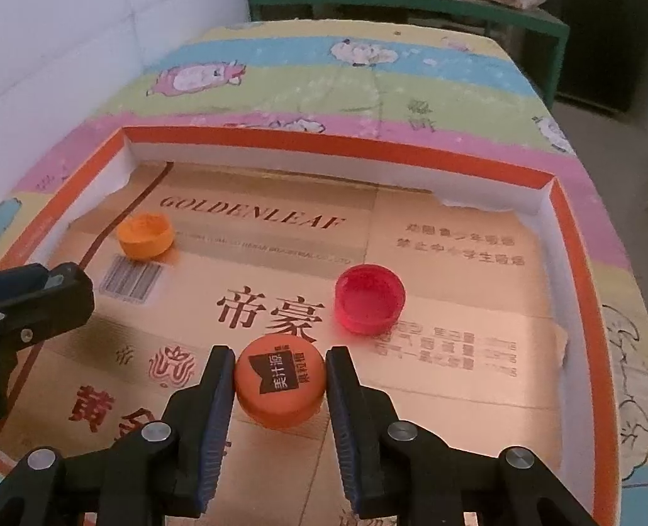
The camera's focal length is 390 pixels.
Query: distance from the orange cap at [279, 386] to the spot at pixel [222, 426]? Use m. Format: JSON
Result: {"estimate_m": 0.028}
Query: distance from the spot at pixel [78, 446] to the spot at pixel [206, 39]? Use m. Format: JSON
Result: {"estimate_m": 0.580}
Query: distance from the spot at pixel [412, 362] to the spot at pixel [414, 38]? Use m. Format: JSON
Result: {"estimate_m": 0.497}
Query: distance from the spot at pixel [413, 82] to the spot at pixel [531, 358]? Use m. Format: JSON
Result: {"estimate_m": 0.309}
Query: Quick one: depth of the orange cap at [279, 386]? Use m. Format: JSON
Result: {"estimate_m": 0.114}
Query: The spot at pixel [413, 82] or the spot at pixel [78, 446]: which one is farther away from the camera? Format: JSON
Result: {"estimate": "spot at pixel [413, 82]"}
